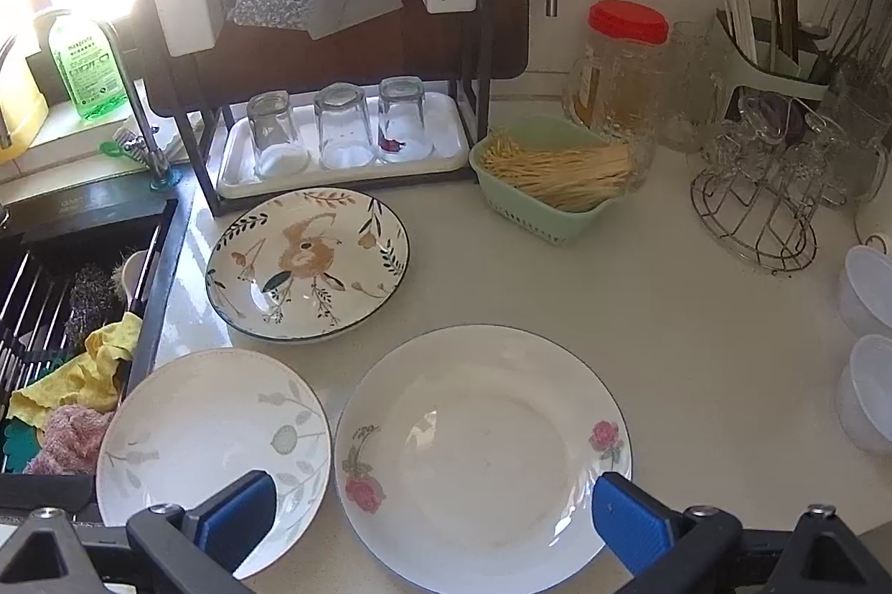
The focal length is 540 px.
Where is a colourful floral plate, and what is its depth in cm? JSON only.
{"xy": [308, 261], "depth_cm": 48.9}
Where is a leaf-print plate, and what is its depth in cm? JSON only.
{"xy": [214, 438], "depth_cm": 39.7}
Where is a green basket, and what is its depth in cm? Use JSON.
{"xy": [547, 179], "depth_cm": 47.7}
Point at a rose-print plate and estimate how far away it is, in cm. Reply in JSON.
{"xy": [482, 459], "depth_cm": 38.6}
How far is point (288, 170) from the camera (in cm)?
55.6
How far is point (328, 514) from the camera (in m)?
0.37
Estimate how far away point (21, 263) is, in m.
0.54
